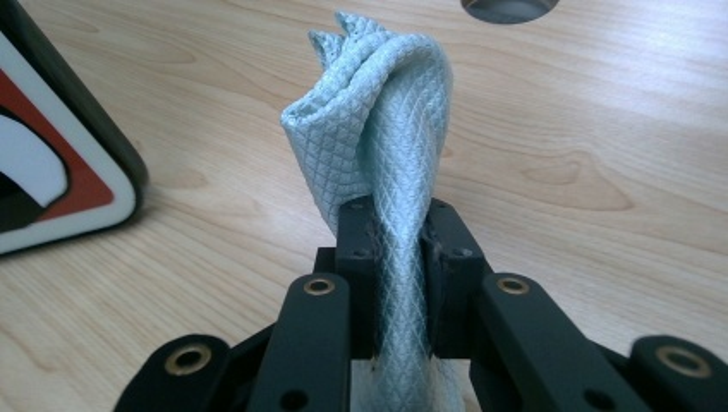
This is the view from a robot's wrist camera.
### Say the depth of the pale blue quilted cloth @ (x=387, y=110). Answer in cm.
9.2 centimetres.

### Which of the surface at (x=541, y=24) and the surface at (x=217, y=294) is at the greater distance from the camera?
The surface at (x=541, y=24).

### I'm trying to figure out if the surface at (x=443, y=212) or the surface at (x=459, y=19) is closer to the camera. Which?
The surface at (x=443, y=212).

